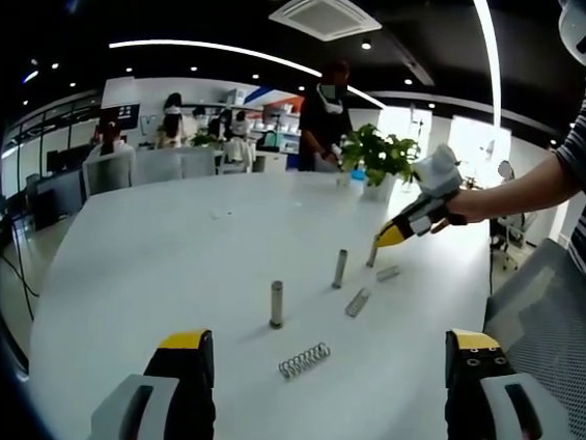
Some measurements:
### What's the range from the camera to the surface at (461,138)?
The camera is 325 cm from the surface at (461,138).

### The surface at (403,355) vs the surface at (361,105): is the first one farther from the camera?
no

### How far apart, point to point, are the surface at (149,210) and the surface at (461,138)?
roughly 492 cm

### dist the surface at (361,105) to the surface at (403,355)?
Just about 583 cm.

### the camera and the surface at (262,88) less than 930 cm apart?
yes

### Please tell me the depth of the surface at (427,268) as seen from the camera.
Looks like 37 cm.

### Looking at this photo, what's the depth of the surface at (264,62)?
396 cm from the camera.

